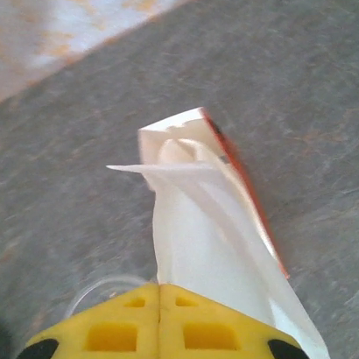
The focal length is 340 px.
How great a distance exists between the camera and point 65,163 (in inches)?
17.55

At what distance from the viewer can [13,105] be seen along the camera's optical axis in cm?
51.3

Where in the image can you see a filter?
(189,229)

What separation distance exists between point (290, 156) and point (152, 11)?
0.959 feet

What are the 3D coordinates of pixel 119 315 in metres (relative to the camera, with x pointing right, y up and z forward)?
(-0.013, -0.029, 0.072)

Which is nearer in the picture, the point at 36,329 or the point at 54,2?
the point at 36,329

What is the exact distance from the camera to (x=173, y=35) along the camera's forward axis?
18.30 inches

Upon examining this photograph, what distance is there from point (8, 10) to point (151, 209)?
309mm

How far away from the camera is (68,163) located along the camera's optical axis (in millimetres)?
444

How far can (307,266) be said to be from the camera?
32.3 centimetres

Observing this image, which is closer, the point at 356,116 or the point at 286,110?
the point at 356,116

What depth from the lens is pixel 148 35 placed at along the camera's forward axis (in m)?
0.48

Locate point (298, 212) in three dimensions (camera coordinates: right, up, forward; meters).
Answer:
(0.116, -0.032, 0.341)

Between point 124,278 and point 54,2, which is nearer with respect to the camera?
point 124,278

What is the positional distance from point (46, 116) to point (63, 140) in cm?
5.7

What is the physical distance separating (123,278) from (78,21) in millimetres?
345

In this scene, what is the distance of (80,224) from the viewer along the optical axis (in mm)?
408

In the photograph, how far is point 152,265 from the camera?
0.36 meters
